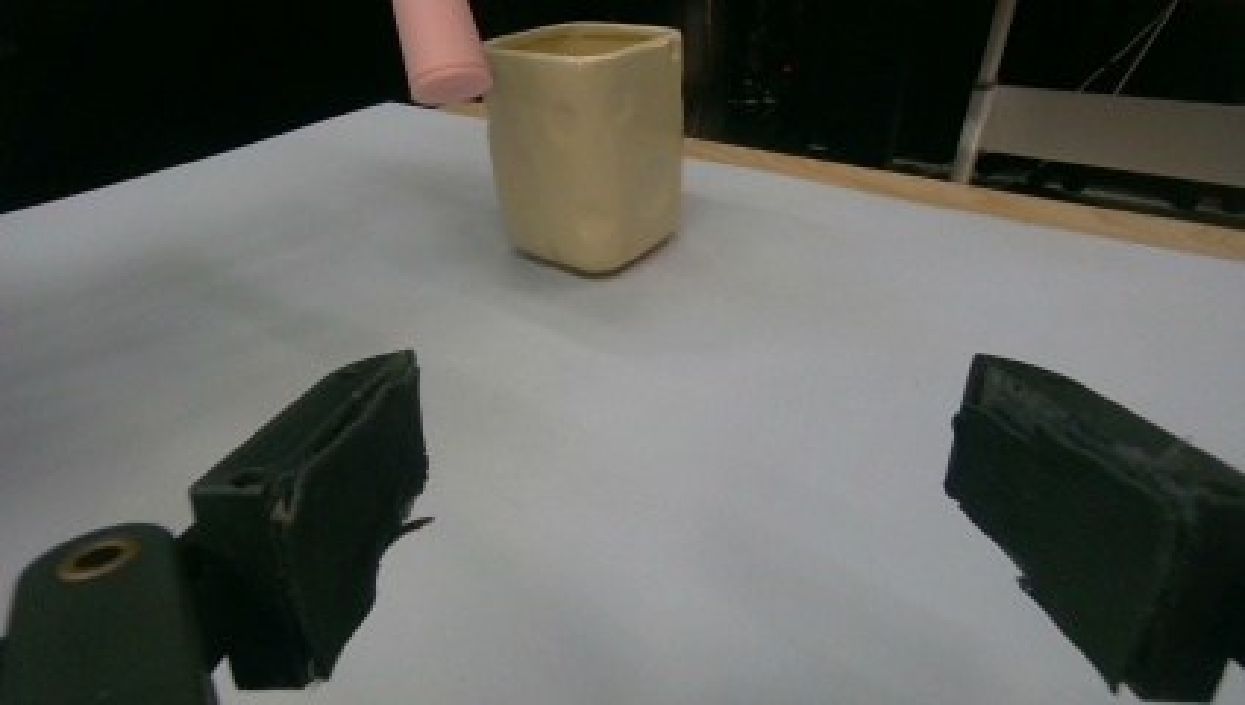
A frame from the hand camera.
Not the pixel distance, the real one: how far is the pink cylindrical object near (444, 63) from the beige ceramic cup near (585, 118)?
7.1 cm
